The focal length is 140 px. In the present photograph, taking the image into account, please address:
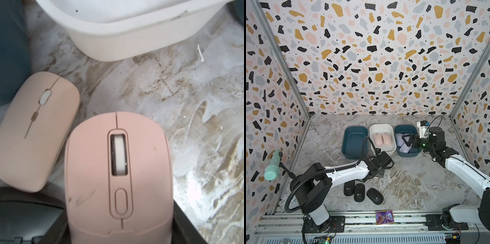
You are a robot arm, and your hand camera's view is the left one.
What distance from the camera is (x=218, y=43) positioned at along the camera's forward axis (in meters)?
0.148

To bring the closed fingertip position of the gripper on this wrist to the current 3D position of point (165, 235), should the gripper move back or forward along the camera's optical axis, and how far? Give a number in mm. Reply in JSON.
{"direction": "back", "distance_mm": 30}

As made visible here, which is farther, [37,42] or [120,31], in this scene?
[37,42]

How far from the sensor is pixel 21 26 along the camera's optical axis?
125 mm

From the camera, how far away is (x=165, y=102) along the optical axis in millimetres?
144

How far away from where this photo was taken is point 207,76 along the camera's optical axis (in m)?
0.146

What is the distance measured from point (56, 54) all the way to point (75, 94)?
1.94 inches

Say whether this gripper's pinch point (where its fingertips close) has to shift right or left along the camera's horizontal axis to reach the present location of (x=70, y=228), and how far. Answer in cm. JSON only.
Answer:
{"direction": "left", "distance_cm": 2.0}

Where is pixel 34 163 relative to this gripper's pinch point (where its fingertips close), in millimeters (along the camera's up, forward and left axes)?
(20, 22, 74)

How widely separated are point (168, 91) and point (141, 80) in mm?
30

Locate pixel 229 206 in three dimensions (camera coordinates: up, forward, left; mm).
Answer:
(-83, 143, -112)

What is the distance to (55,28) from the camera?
140 millimetres

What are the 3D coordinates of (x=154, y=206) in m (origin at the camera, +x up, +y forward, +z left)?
(-0.036, 0.061, -0.014)

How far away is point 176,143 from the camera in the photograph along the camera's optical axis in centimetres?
14.3

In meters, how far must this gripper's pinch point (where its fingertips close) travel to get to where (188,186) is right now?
0.087

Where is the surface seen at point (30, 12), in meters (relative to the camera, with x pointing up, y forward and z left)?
(0.104, 0.139, 0.093)

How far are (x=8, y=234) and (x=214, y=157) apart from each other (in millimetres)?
203

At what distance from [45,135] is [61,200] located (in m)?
0.068

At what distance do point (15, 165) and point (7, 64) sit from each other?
0.078m

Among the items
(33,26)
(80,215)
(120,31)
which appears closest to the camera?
(80,215)

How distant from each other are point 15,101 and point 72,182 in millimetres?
103

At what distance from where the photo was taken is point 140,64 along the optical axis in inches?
5.67

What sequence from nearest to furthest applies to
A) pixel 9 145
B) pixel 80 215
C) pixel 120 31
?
pixel 80 215 < pixel 120 31 < pixel 9 145

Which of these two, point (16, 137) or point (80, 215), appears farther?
point (16, 137)

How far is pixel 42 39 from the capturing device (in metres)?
0.140

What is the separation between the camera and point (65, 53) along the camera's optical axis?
141 mm

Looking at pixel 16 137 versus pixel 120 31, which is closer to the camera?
pixel 120 31
